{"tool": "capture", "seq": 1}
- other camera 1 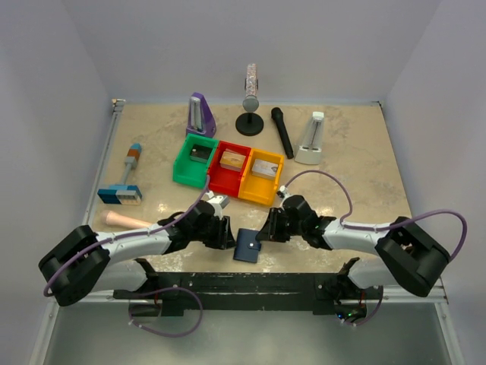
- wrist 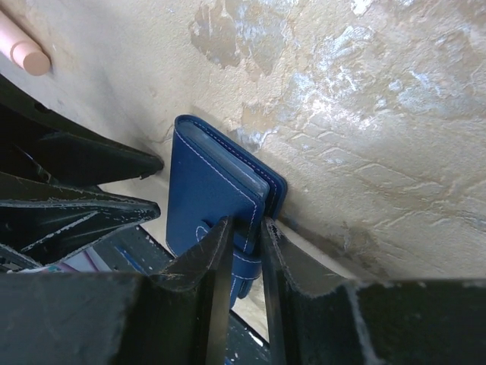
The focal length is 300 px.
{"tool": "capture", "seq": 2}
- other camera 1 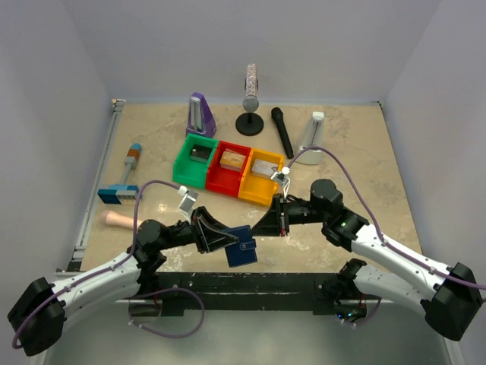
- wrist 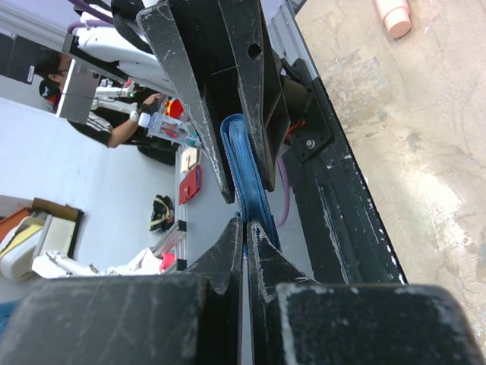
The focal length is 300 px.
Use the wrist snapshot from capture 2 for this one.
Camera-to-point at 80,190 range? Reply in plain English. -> 2.410 meters or so.
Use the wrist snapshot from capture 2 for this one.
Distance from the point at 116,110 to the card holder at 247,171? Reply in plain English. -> Approximately 1.740 meters.
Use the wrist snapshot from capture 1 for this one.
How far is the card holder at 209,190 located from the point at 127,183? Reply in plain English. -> Looks like 0.150 meters.
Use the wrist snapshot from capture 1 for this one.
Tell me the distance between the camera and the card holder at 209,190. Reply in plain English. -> Roughly 0.163 meters.
